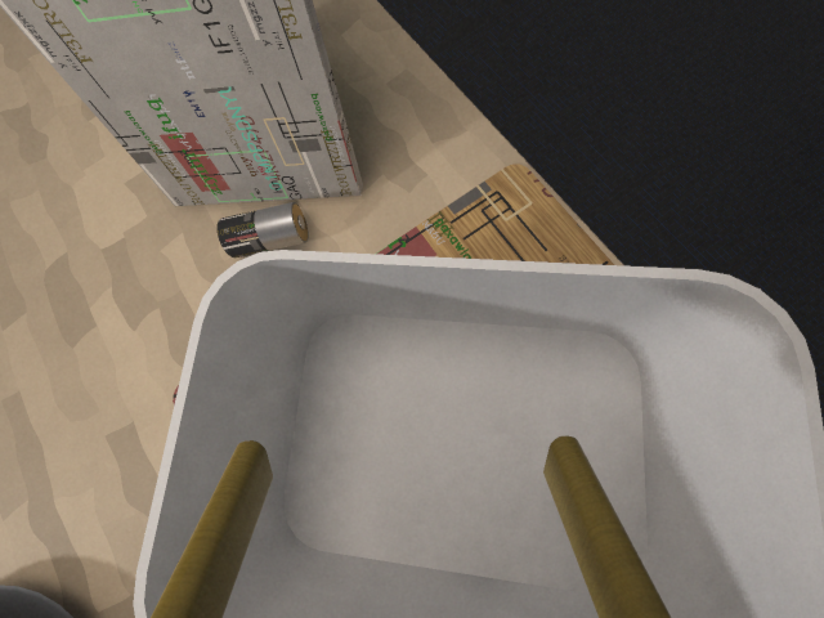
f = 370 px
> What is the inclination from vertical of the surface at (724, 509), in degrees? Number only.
0
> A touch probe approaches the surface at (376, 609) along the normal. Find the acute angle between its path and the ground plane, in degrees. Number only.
0
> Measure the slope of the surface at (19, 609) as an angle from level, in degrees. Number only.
18
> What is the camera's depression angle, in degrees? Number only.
75
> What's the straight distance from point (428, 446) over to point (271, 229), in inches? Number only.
8
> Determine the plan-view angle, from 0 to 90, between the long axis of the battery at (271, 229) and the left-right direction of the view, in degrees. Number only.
10
